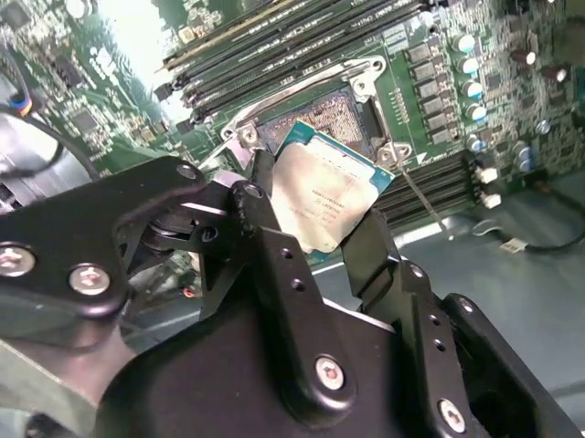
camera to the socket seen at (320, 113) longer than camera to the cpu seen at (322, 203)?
yes
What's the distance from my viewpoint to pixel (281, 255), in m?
roughly 0.086 metres
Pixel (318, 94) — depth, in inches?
roughly 8.1 inches
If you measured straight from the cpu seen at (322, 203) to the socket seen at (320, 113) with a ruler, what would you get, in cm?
roughly 8.3 centimetres
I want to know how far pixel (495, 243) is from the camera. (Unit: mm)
roughly 227 millimetres
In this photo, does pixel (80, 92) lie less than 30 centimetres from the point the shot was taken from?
yes
